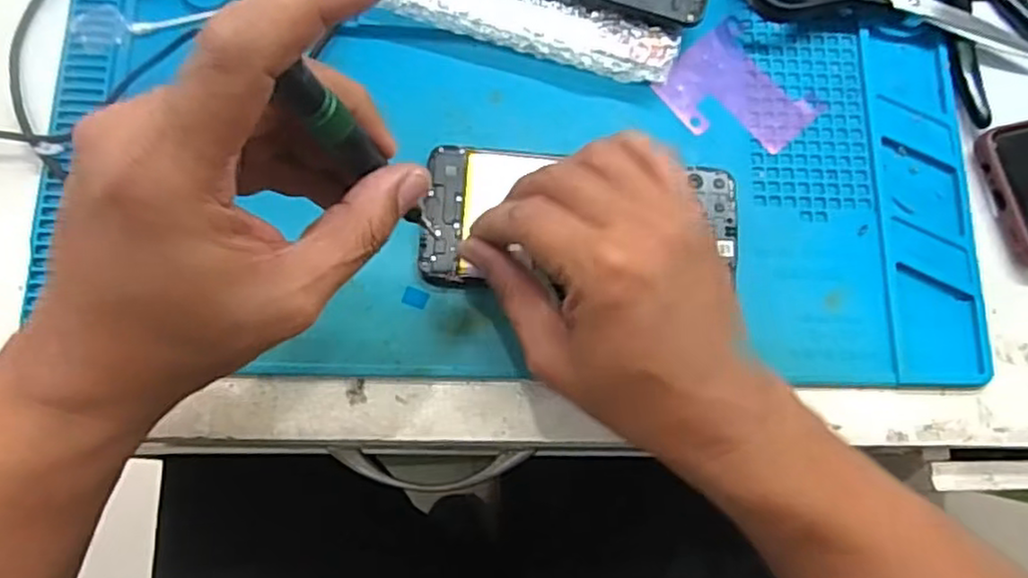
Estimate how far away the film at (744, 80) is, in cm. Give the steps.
Endpoints: (686, 48), (783, 149)
Actual size ≈ 7.7 cm
Apparent size = sqrt((783 - 686)^2 + (149 - 48)^2) = 140 px
Focal length ≈ 700 px
Distance from the camera = focal length * actual size / apparent size = 700 * 7.7 / 140 = 38.5 cm
